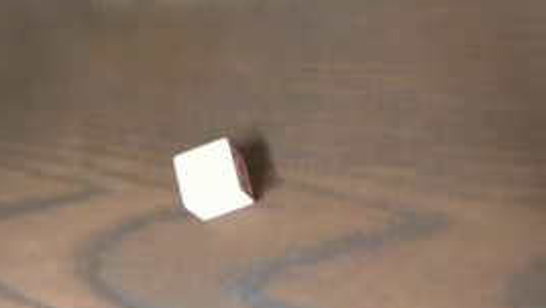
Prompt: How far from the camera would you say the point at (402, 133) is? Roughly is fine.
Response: 35 cm

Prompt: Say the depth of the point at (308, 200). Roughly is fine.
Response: 35 cm

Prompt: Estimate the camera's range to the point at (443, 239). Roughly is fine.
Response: 33 cm

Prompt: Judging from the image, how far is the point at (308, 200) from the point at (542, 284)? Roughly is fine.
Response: 12 cm

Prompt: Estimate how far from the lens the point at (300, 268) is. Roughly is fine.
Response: 34 cm

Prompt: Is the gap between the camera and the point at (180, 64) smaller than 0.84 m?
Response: yes

